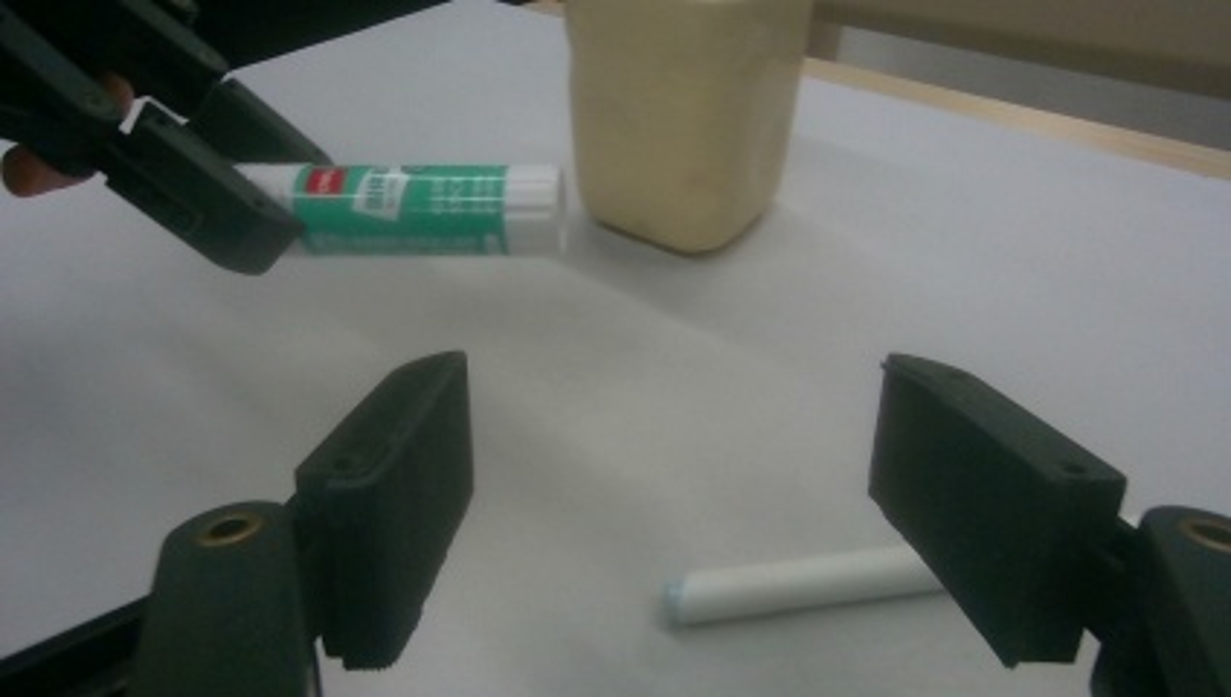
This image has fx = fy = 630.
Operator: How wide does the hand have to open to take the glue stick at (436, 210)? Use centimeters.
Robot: 2.3 cm
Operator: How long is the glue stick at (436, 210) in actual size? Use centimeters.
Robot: 7.1 cm
